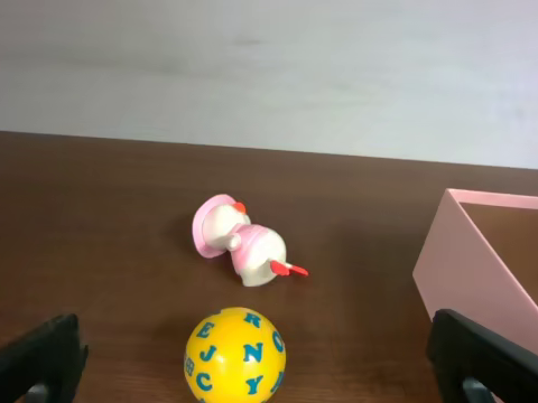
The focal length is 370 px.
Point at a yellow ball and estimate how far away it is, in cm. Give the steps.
Position in the image: (234, 356)
Endpoints: (185, 355), (285, 355)
Size in pixels = 285 − 185 = 100 px
Actual size ≈ 6.5 cm
Depth = focal length × actual size / size in pixels = 370 × 6.5 / 100 = 24.1 cm
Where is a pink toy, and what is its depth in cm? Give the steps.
Position in the image: (225, 231)
Endpoints: (199, 210), (276, 275)
Size in pixels = √((276 − 199)² + (275 − 210)²) = 101 px
Actual size ≈ 10.0 cm
Depth = focal length × actual size / size in pixels = 370 × 10.0 / 101 = 36.6 cm
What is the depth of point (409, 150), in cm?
62.0
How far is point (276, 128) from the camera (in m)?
0.60
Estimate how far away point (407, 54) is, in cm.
54.4
